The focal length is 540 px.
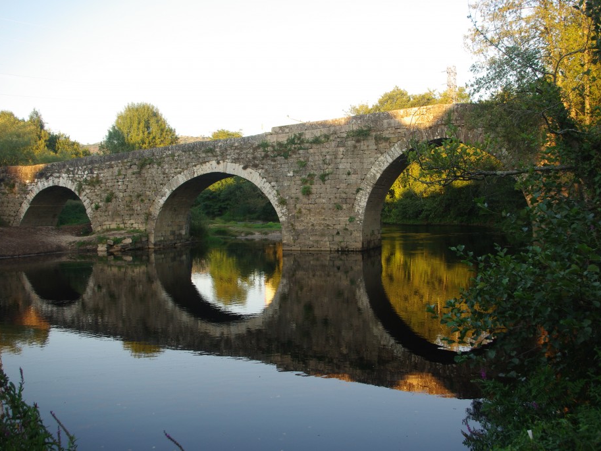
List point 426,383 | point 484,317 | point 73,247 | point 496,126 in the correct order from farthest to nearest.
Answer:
1. point 73,247
2. point 496,126
3. point 426,383
4. point 484,317

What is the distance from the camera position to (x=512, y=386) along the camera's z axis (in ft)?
14.4

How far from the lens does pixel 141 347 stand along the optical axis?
6.61m

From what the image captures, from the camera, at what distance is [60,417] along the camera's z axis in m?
4.45

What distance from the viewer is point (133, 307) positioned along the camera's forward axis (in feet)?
29.9

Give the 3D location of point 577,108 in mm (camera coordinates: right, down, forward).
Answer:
(4938, -2088, 9496)

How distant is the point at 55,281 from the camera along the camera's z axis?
12393 millimetres

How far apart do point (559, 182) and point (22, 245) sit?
18.4m

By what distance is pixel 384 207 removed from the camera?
3347cm

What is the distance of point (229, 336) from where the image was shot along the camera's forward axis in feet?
23.0

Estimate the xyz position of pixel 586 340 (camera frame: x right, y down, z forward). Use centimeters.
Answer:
(179, 71, 332)

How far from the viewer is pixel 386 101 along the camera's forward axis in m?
43.0

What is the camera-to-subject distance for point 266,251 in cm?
1839

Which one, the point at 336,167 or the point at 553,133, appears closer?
the point at 553,133

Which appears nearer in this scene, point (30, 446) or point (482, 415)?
point (30, 446)

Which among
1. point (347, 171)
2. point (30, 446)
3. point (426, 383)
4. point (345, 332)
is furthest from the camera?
point (347, 171)

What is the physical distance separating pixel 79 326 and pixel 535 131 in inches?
272

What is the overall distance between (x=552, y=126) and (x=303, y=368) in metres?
3.25

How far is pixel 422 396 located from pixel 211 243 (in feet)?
61.6

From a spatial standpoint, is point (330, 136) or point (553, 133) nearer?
point (553, 133)

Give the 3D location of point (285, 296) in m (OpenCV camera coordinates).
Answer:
(-0.27, 1.27, 9.66)

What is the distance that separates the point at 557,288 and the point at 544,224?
670mm

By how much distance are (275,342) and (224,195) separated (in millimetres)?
29743
